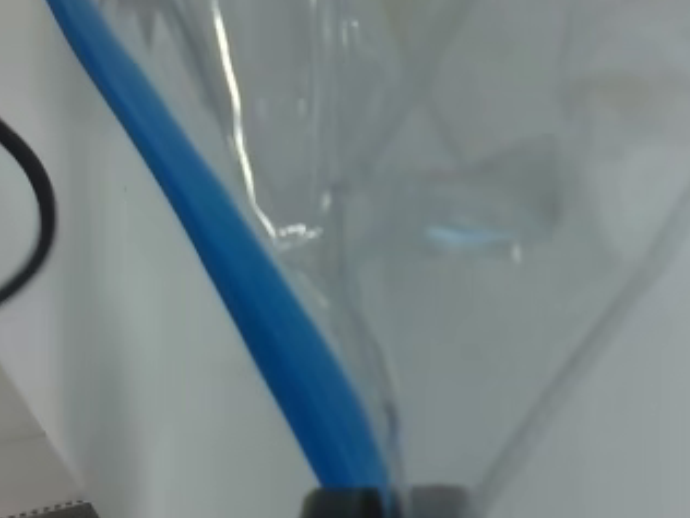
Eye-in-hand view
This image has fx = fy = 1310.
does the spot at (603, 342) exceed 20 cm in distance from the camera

yes

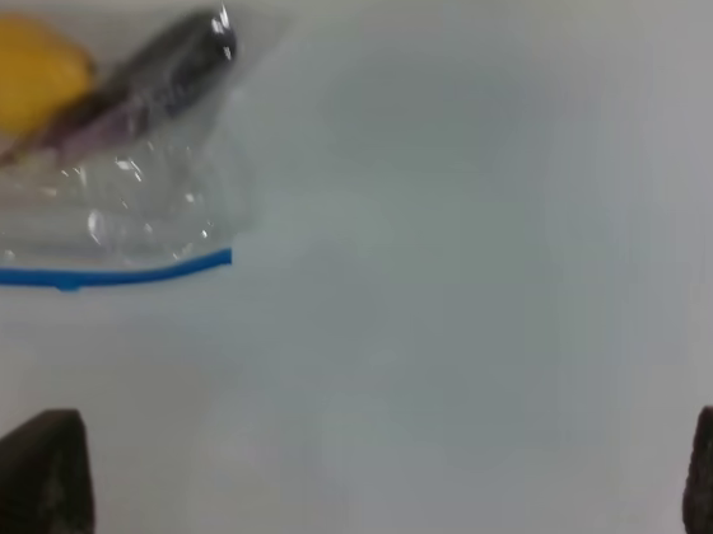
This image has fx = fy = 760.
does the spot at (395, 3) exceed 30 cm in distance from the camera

yes

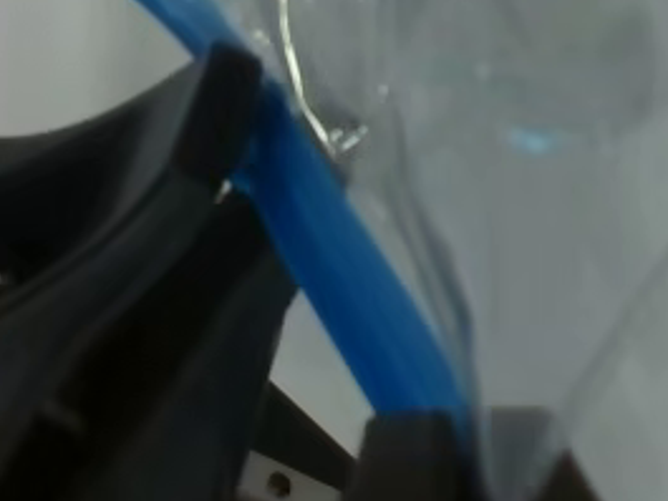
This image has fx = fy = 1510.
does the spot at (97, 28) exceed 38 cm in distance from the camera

yes

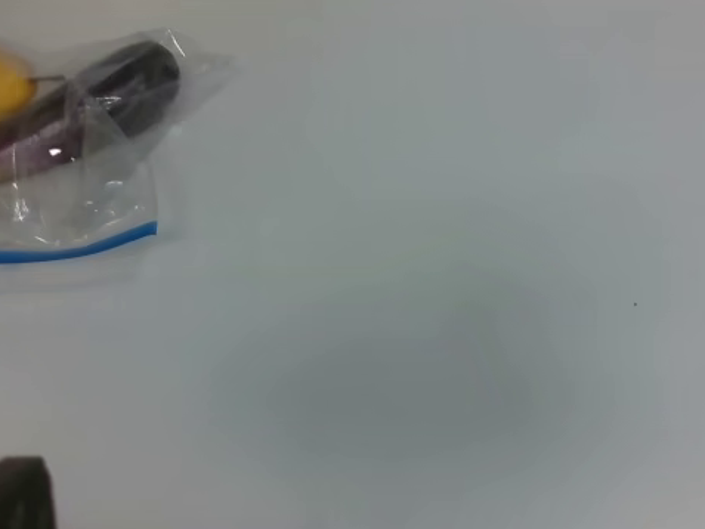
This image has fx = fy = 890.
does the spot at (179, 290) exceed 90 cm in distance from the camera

no

